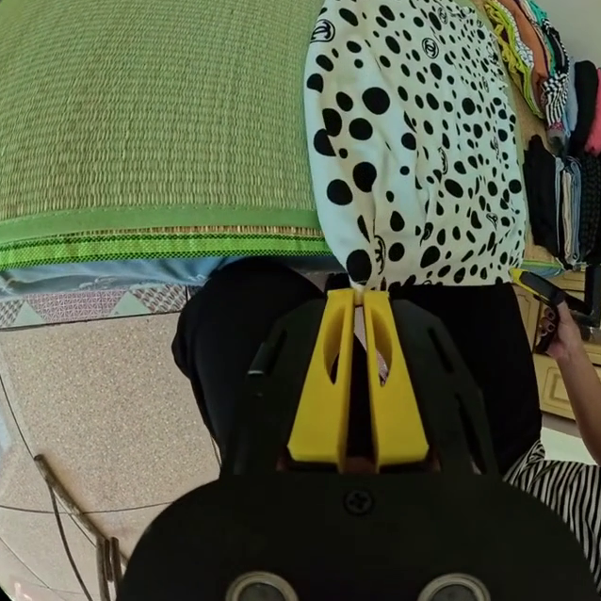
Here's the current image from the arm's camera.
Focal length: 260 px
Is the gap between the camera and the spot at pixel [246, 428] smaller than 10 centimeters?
yep
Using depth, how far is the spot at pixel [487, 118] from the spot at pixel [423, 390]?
about 49.9 centimeters
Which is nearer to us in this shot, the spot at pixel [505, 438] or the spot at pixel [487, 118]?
the spot at pixel [505, 438]
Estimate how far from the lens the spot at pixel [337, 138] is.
about 20.0 centimeters
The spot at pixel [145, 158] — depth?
about 14.8 centimeters
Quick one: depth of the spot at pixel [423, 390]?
about 7.0 centimeters
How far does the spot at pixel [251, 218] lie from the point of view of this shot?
about 18.2 centimeters
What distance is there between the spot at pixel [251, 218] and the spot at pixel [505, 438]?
about 42.0 centimeters
